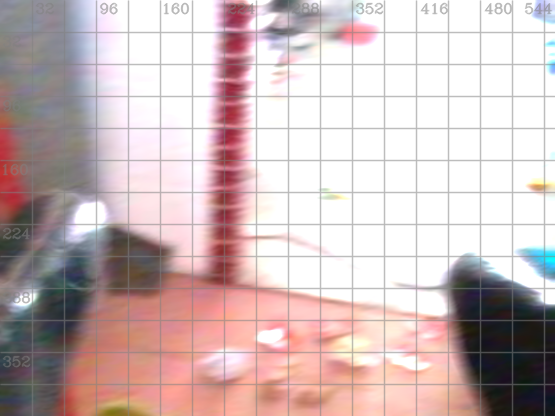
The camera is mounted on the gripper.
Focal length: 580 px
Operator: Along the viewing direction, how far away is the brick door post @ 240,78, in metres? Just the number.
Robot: 1.14
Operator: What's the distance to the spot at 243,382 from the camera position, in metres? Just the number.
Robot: 1.11
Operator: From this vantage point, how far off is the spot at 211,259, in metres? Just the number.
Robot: 1.36
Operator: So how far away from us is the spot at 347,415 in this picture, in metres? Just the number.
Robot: 1.07
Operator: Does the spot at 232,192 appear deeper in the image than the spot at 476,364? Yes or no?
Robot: Yes.
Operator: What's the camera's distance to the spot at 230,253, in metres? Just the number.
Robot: 1.34
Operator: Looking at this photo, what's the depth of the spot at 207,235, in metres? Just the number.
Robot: 1.34
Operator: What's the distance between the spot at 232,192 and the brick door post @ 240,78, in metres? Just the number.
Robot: 0.25
